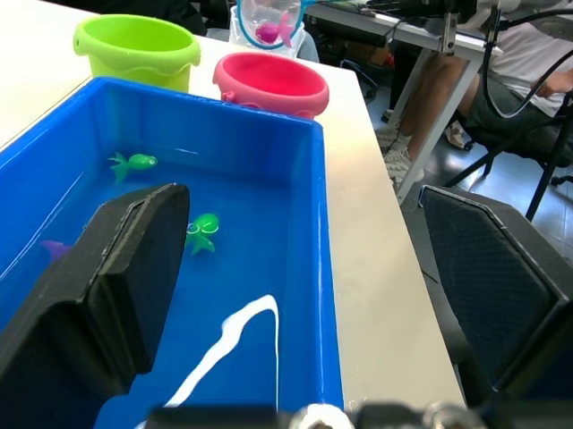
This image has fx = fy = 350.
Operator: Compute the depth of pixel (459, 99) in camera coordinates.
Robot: 119.9cm
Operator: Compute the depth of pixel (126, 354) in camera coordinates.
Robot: 6.5cm
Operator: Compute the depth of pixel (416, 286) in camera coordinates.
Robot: 28.5cm
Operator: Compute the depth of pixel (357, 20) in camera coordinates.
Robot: 108.4cm
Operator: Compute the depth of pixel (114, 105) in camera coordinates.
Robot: 28.8cm
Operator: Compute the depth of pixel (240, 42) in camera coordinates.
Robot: 60.5cm
